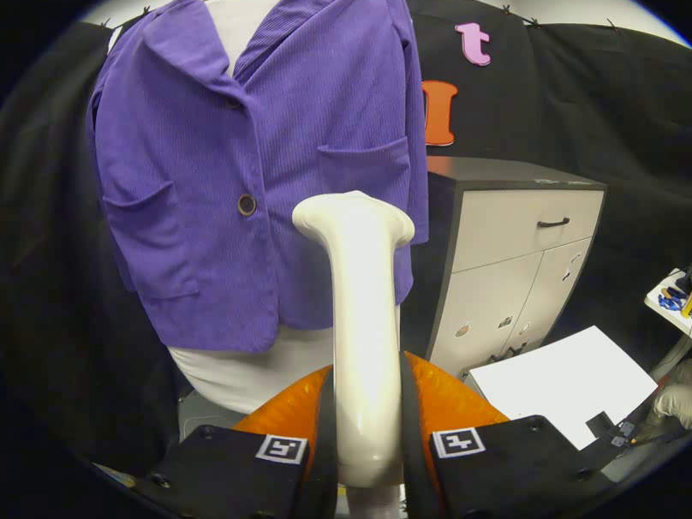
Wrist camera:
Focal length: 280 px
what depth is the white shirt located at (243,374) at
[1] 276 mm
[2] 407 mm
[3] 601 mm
2
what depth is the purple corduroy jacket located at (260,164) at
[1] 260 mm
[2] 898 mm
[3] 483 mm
1
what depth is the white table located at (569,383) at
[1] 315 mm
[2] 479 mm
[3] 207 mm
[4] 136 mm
2
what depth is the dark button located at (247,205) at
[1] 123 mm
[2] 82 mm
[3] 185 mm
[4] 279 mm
4
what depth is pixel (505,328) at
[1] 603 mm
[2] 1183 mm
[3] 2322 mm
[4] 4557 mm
1
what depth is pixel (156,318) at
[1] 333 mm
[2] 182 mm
1
